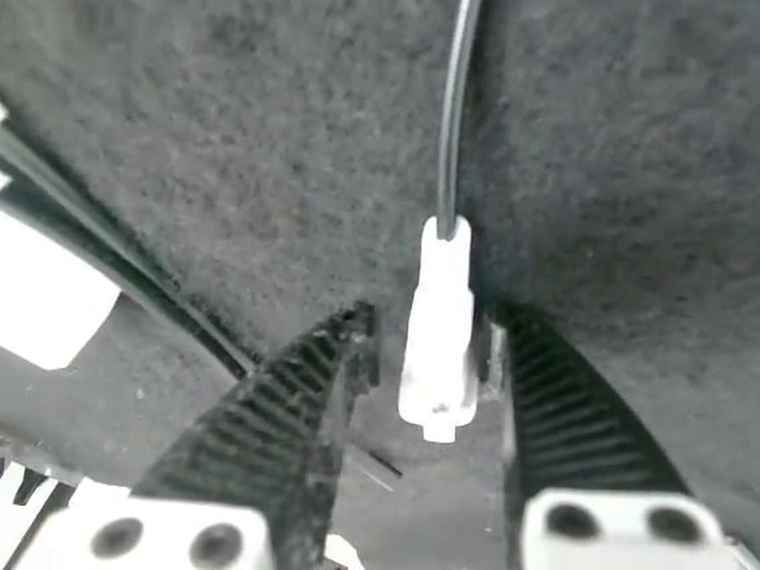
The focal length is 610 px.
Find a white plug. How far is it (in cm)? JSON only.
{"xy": [438, 395], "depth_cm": 11.1}
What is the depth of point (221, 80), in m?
0.096
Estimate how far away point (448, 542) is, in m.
0.219
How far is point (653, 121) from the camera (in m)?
0.085
